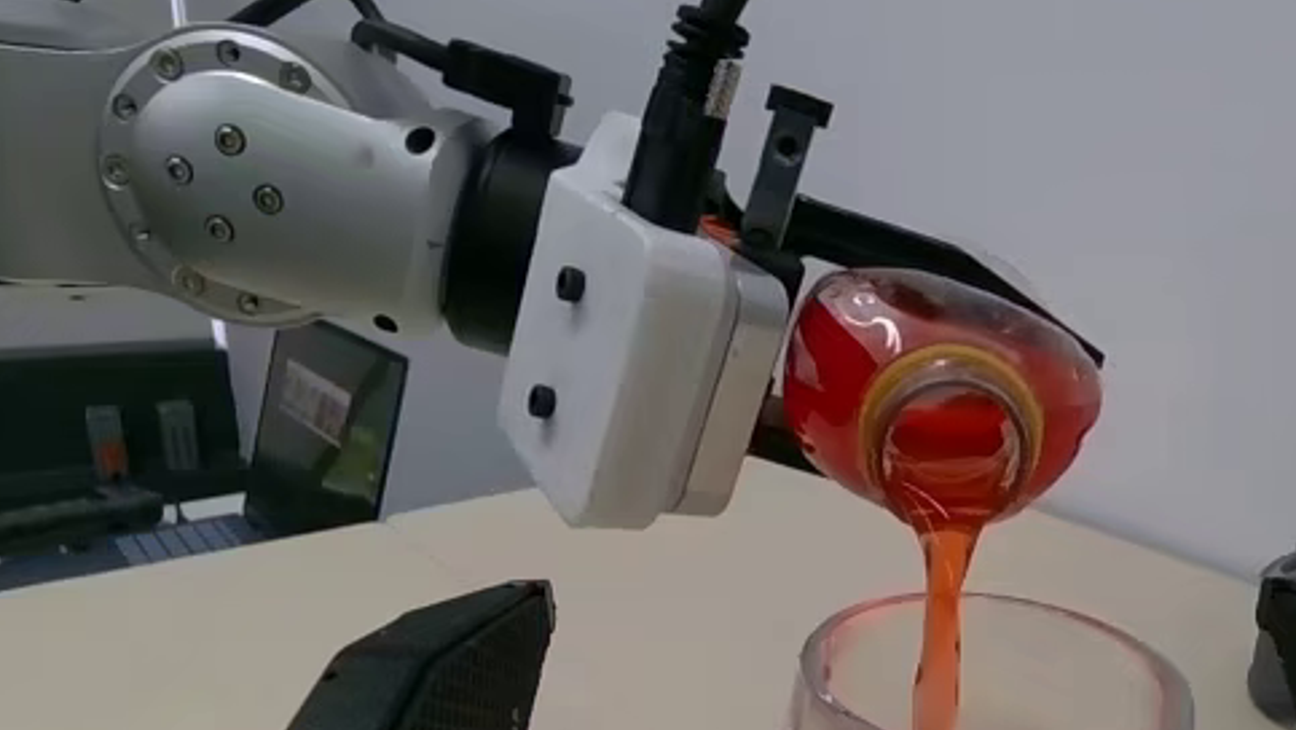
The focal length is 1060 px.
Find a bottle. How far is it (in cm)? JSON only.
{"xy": [937, 398], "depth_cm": 17.3}
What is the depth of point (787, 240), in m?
0.210
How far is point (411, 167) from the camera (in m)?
0.207
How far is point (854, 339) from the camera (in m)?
0.178
